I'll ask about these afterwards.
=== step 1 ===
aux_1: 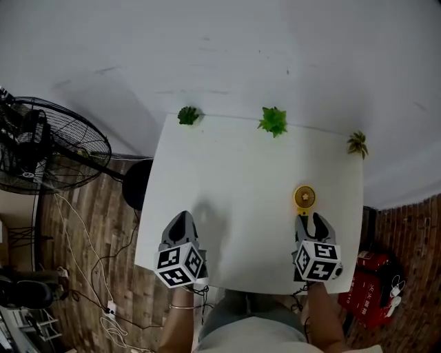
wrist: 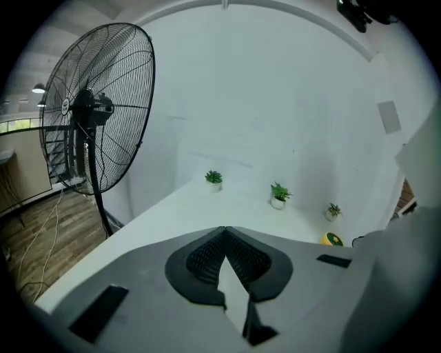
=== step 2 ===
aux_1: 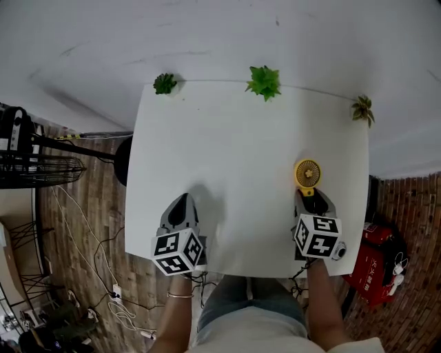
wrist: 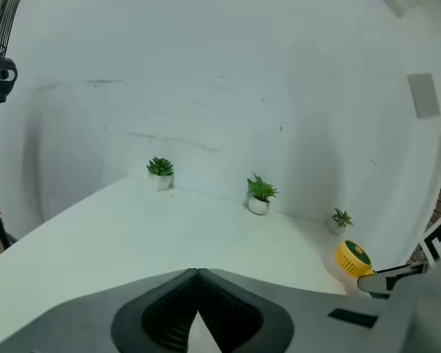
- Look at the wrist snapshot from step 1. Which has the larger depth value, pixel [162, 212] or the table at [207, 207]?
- Of pixel [162, 212] and the table at [207, 207], the one farther from the camera is the table at [207, 207].
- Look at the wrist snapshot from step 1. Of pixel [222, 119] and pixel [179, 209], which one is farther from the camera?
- Between pixel [179, 209] and pixel [222, 119], the more distant from the lens is pixel [222, 119].
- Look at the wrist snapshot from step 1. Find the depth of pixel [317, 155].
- Pixel [317, 155] has a depth from the camera of 36 cm.
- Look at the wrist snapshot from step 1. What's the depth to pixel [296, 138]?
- The camera is separated from pixel [296, 138] by 37 cm.
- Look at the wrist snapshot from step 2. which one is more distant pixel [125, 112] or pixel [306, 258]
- From the camera's viewpoint, the farther of pixel [125, 112] and pixel [306, 258] is pixel [125, 112].
